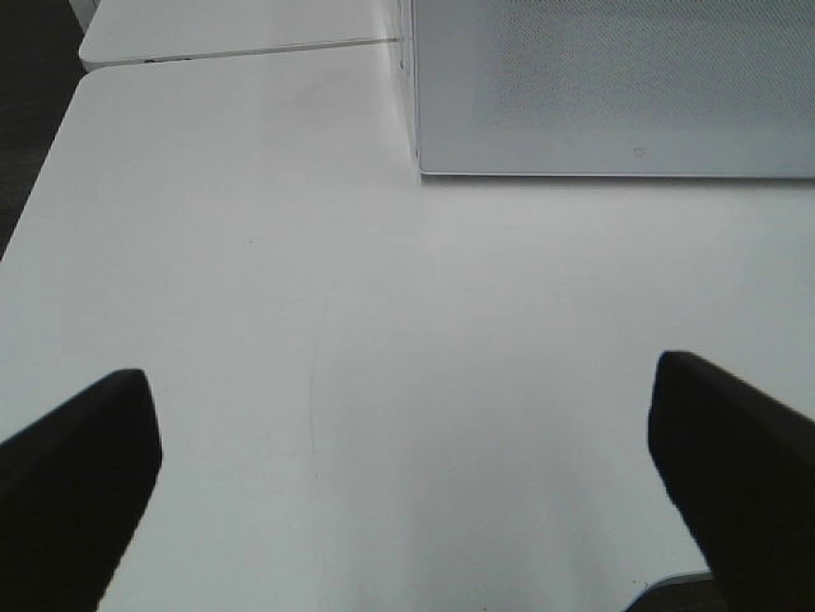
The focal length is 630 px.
Sideways, where's the microwave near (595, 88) compared to the fingertips?
0.118 metres right

Tell me the along-axis distance from the gripper's tips to the microwave.
approximately 0.291 metres

